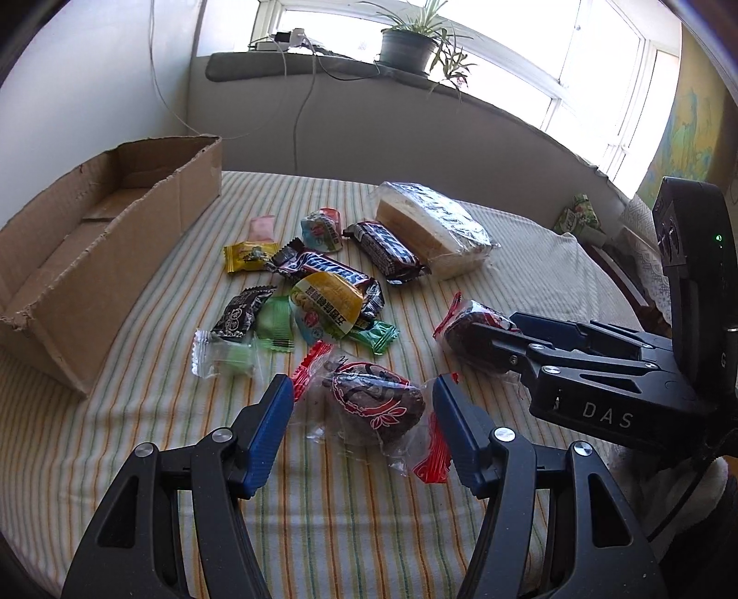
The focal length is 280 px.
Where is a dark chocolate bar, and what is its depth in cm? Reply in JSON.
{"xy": [385, 251], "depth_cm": 21.1}
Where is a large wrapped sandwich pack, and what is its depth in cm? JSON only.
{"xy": [433, 230], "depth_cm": 21.8}
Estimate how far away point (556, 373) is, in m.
0.080
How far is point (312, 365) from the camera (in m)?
0.132
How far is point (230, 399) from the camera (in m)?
0.121
